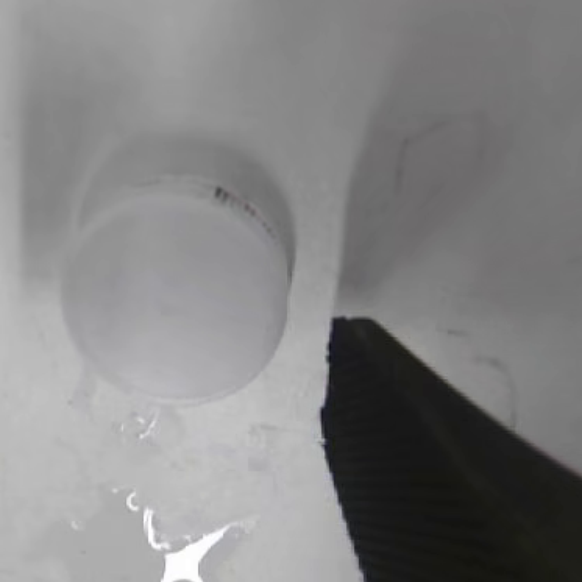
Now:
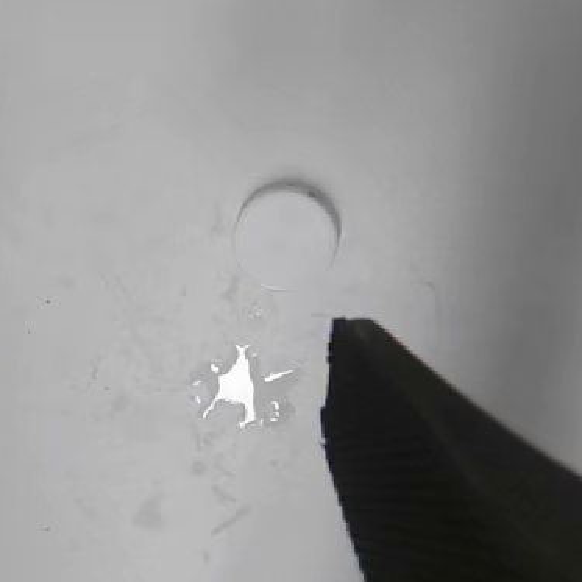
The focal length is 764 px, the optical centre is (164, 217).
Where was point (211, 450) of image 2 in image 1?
out of view
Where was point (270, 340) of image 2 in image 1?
[175, 482]
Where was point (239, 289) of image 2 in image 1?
[99, 389]
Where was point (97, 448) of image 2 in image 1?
out of view
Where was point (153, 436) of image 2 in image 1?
out of view
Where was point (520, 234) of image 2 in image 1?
out of view
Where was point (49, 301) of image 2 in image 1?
out of view
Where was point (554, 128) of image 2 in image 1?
out of view
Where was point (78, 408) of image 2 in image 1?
out of view
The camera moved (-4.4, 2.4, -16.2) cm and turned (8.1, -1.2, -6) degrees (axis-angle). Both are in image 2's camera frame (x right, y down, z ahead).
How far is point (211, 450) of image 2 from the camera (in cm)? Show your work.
Match in image 1: out of view, so can't triangulate
Estimated depth ≈ 31.8 cm
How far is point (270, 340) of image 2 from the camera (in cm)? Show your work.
Match in image 1: (175, 482)
Lens distortion: small
Without the rotation = (175, 482) rotated by (-8.1, 1.2, 6) degrees = (157, 611)
Disparity in y = 611 − 340 = 271 px
Pixels from centre = 611 − 217 = 394 px
Depth = (focal length × move down − pixels from centre × move ahead) ÷ disparity = (764 × 2.4 − 394 × (-16.2)) ÷ 271 = (1833.6 − (-6382.8)) ÷ 271 = 8216.4 ÷ 271 = 30.3 cm
